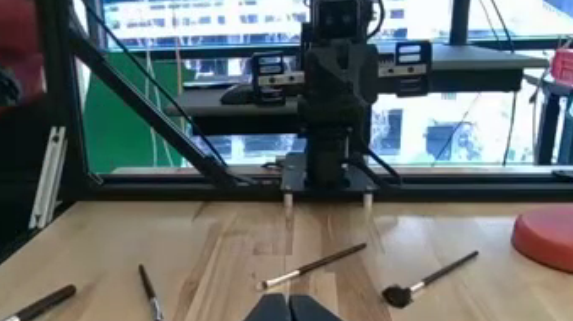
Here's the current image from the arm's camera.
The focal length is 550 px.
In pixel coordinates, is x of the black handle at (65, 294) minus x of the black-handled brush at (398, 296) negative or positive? Negative.
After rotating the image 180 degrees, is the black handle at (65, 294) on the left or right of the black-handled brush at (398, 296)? Right.
